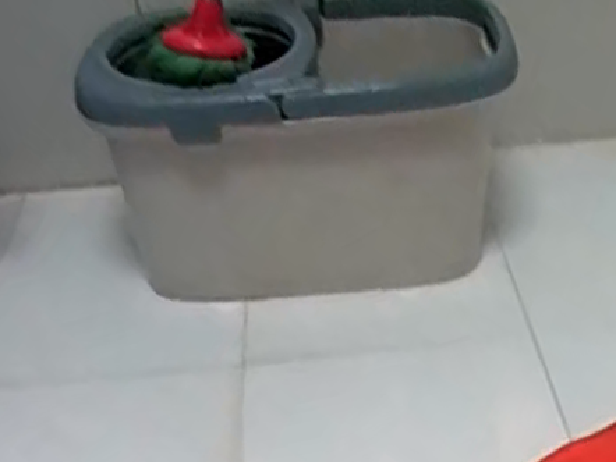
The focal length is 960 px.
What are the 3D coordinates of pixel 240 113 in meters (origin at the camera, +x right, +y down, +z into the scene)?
(-0.063, -0.110, 0.911)

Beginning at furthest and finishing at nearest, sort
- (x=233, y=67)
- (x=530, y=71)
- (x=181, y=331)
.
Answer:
1. (x=530, y=71)
2. (x=181, y=331)
3. (x=233, y=67)

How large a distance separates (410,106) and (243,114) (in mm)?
178

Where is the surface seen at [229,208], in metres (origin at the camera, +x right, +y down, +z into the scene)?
(-0.079, -0.023, 0.980)

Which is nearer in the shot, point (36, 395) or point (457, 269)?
point (36, 395)

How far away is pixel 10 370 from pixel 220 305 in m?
0.22

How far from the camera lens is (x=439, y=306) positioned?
1036 millimetres

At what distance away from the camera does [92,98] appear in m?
0.92

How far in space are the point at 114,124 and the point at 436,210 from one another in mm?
349

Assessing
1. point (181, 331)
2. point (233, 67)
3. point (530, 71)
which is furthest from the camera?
point (530, 71)

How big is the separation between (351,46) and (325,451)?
1.617 ft

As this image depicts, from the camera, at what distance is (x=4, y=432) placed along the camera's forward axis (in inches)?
36.29

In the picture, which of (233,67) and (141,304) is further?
(141,304)

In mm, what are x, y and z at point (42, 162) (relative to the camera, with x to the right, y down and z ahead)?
(-399, -103, 1475)

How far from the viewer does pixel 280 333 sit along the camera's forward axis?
1.01 meters

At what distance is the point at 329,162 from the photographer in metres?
0.97

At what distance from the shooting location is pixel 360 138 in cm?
96.8

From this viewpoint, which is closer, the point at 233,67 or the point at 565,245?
the point at 233,67

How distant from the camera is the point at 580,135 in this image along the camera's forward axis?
124.5 centimetres

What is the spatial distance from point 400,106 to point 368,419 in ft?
1.03

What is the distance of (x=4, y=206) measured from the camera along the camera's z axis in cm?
133.4

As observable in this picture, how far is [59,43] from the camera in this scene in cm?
143.8

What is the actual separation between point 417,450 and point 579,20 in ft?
1.98
